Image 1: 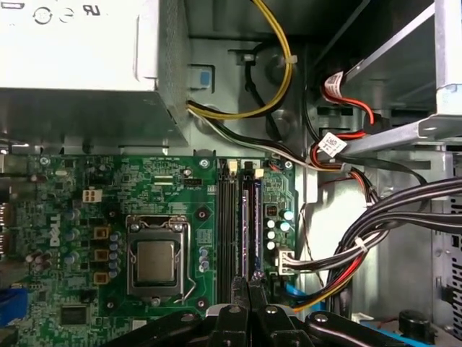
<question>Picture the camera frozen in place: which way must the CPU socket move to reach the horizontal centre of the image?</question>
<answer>Right</answer>
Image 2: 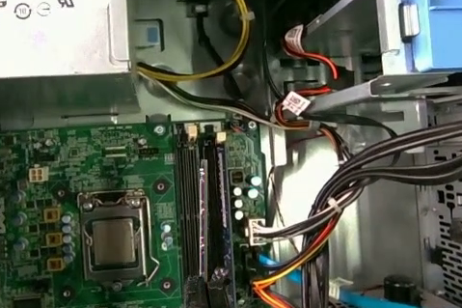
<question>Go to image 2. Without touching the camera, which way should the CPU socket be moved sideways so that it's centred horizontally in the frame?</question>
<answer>Right</answer>
